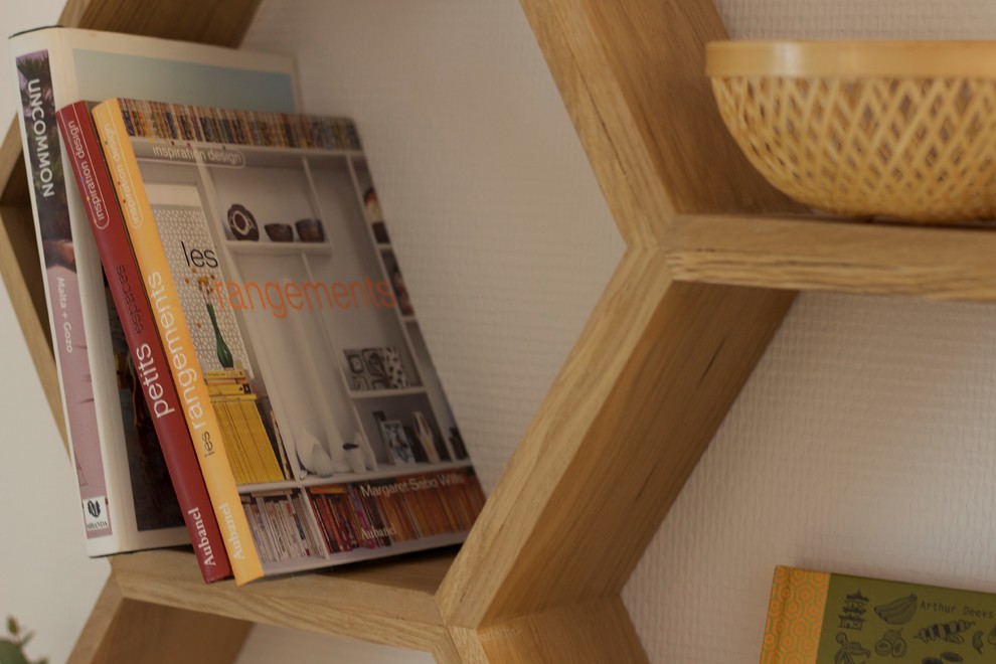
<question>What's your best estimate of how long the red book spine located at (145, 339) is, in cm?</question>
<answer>23.3 cm</answer>
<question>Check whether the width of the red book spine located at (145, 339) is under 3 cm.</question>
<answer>yes</answer>
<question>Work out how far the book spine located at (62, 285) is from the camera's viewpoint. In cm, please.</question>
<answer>85.3 cm</answer>
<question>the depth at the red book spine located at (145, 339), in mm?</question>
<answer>819 mm</answer>
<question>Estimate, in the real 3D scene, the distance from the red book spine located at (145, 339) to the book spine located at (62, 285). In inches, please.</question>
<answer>2.5 in</answer>
